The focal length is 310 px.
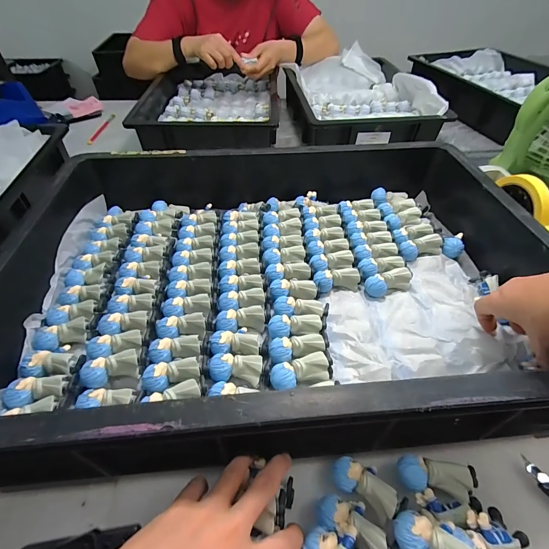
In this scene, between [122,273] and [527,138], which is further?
[527,138]

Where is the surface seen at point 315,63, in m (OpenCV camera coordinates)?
(0.119, -0.616, 0.898)

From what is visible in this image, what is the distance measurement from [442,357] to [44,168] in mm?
648

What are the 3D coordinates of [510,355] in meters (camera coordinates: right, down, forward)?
(0.250, 0.086, 0.327)

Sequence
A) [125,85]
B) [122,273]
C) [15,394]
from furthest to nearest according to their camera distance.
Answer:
[125,85], [122,273], [15,394]

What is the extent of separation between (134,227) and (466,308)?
1.492 feet

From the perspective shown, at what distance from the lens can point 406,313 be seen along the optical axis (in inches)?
14.52

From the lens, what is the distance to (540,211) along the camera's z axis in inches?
15.56

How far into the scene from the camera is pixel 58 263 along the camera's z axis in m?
0.375

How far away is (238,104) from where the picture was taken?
839 millimetres

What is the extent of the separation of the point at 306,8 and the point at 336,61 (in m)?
0.177

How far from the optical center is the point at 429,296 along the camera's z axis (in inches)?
15.41

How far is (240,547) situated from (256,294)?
224mm

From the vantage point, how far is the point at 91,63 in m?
1.614

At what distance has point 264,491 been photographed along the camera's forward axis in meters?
0.219

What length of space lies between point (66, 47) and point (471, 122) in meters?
1.787

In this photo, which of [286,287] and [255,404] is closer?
[255,404]

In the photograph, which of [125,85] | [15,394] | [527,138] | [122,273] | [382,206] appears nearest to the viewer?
[15,394]

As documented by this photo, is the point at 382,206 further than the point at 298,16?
No

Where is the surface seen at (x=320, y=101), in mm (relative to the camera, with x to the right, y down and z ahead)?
(120, -448, 796)

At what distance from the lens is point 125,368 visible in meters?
0.302

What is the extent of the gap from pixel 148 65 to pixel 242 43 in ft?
1.001

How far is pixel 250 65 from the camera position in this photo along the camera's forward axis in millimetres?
775
